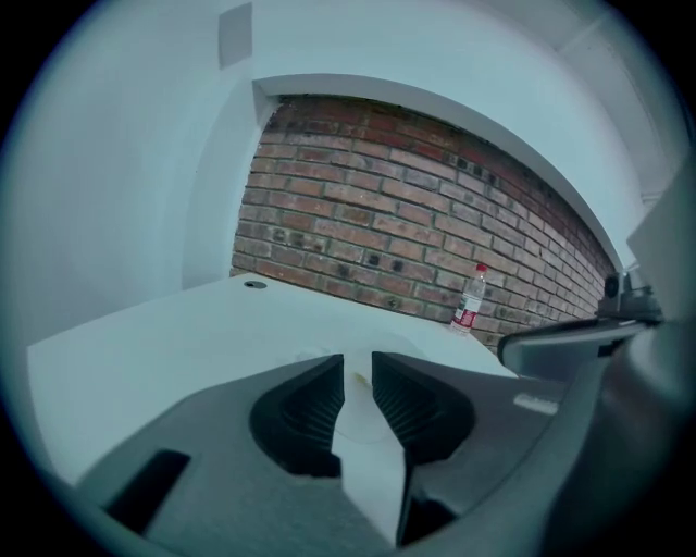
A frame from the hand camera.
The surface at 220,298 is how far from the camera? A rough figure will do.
around 0.31m
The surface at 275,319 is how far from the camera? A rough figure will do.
around 0.31m
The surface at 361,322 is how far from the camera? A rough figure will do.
around 0.40m
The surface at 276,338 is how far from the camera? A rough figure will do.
around 0.25m
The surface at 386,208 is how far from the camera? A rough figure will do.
around 0.48m
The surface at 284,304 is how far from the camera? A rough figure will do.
around 0.39m
